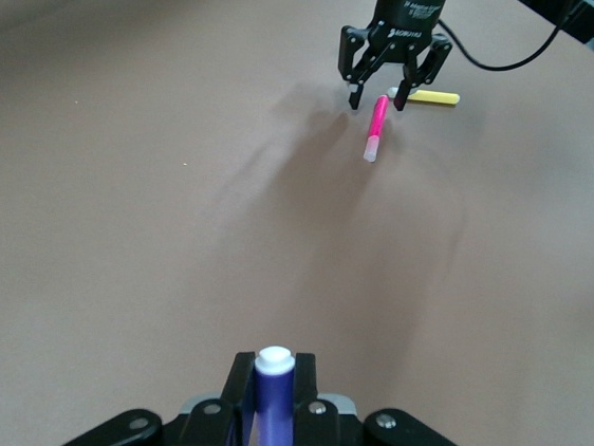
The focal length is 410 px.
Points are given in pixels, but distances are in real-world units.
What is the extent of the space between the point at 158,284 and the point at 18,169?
167mm

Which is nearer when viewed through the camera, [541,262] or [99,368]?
[99,368]

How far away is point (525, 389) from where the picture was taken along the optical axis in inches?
16.36

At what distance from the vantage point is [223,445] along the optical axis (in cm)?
10.1

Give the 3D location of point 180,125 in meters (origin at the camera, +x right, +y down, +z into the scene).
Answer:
(-0.129, -0.109, 0.455)

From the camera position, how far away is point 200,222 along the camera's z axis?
1.311 feet

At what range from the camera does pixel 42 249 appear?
34.1cm

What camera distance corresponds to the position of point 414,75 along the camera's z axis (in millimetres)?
499

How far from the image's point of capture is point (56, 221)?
356 mm

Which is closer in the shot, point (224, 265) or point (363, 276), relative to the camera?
point (224, 265)

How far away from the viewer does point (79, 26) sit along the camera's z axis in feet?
1.590

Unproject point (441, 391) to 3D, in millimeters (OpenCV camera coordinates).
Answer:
(137, 160, 386)

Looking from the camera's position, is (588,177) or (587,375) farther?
(588,177)

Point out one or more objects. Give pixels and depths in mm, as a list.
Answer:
- yellow pen (429, 98): 610 mm
- magenta pen (375, 128): 529 mm

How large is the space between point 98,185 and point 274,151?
19.1cm

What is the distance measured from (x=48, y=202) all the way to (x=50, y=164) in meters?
0.042

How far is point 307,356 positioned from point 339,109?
44.8 cm

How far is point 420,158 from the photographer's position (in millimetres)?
551
